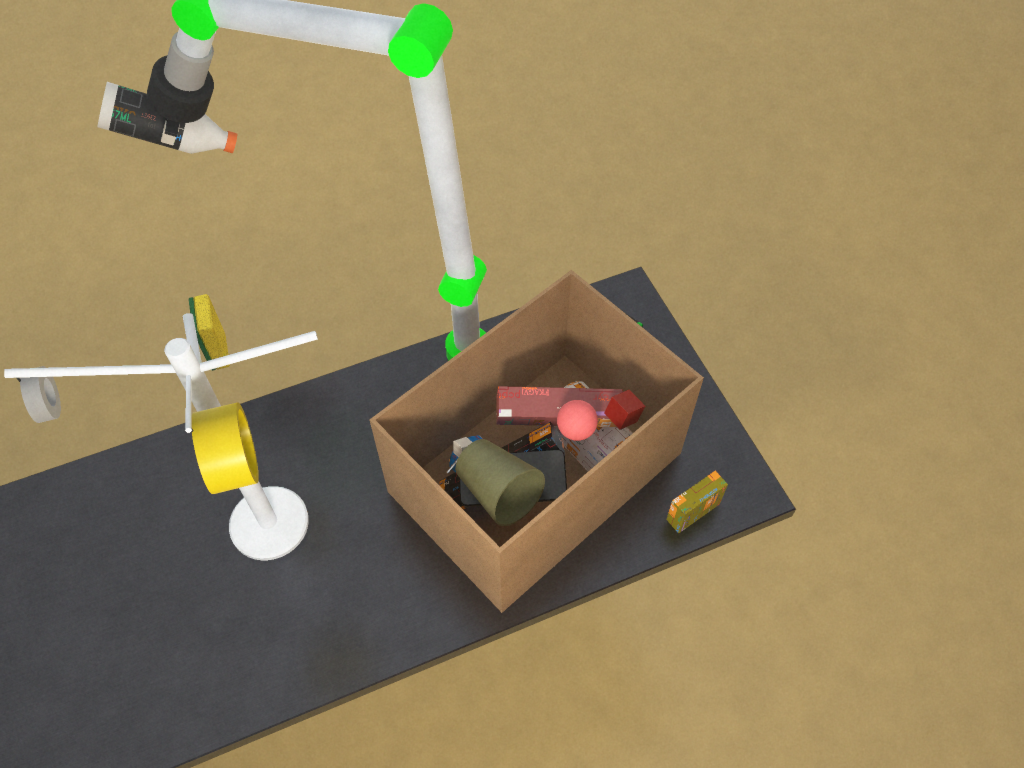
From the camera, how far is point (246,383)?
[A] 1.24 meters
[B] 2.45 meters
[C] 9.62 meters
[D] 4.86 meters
B
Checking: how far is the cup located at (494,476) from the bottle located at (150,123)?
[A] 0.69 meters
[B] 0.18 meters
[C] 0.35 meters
A
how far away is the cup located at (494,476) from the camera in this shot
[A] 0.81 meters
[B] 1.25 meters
B
